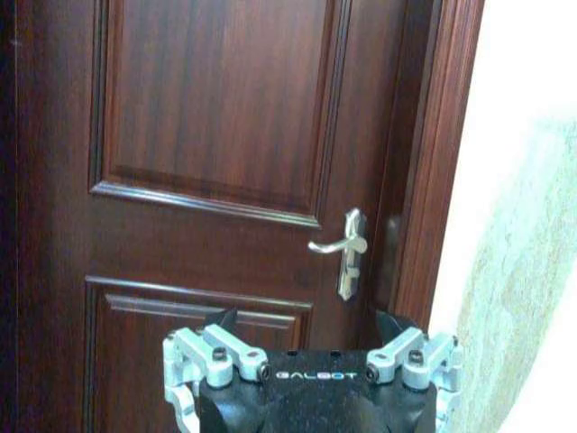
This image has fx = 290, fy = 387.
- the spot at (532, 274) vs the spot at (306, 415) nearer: The spot at (306, 415)
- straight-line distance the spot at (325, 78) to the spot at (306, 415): 20.9 inches
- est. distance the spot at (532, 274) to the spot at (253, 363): 25.9 inches
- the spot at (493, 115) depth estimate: 20.4 inches
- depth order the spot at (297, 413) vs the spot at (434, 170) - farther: The spot at (434, 170)
